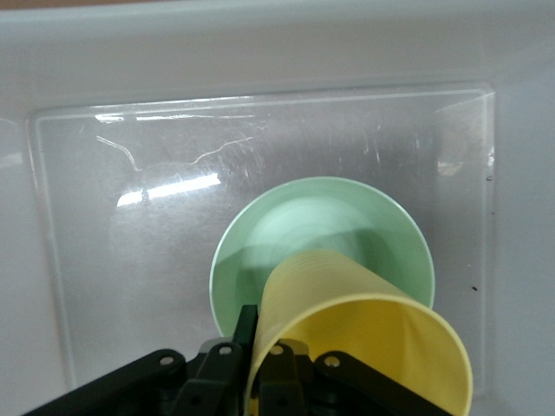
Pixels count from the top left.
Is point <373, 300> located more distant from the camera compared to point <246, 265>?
no

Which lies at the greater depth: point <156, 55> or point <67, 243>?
point <67, 243>

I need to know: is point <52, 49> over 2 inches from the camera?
yes

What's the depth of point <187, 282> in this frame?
about 8.9 inches

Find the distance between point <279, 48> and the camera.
about 5.6 inches

